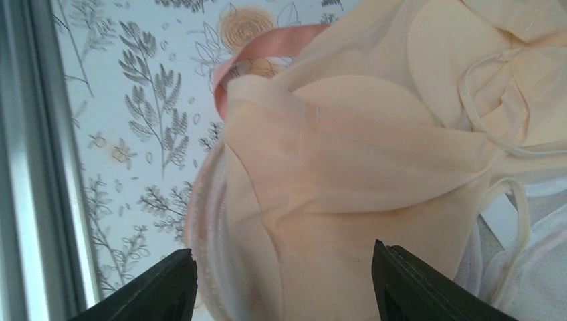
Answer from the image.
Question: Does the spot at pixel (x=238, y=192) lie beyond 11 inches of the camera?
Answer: Nope

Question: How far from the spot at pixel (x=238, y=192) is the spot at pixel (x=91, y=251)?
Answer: Roughly 3.4 inches

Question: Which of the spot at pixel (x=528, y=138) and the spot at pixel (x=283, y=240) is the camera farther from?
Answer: The spot at pixel (x=528, y=138)

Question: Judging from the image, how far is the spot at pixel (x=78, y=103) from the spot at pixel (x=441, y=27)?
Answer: Roughly 9.5 inches

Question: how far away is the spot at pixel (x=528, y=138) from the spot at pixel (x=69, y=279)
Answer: Roughly 11.1 inches

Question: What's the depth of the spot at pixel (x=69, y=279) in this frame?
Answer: Roughly 6.0 inches

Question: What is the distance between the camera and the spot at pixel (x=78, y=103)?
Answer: Roughly 6.9 inches

